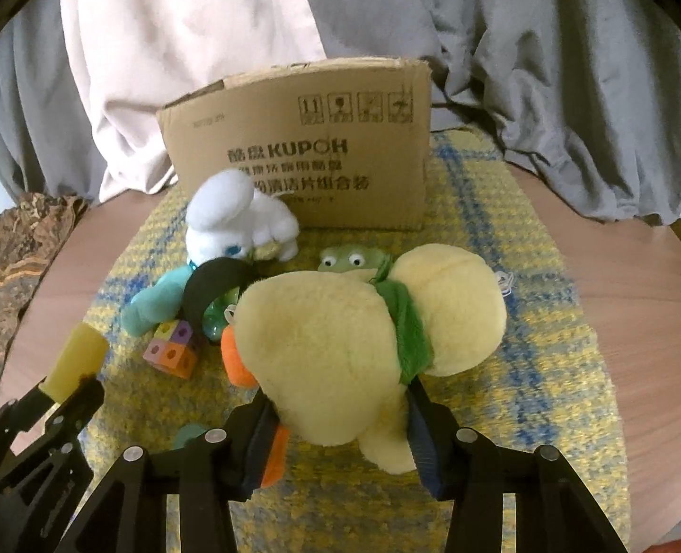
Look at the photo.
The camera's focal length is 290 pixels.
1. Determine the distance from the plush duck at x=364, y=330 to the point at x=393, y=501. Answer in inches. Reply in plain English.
The Euclidean distance from the plush duck at x=364, y=330 to the point at x=393, y=501 measures 4.3 in.
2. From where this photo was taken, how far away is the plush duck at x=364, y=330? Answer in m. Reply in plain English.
From the lens, the plush duck at x=364, y=330 is about 0.094 m away.
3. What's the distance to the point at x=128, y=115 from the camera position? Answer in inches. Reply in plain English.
Along the camera's viewing axis, the point at x=128, y=115 is 13.1 in out.
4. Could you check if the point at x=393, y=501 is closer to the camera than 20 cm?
yes
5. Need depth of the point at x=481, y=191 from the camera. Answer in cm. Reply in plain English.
The range from the camera to the point at x=481, y=191 is 31.7 cm.
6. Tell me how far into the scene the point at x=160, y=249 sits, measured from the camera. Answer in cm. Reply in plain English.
The point at x=160, y=249 lies at roughly 30.3 cm from the camera.
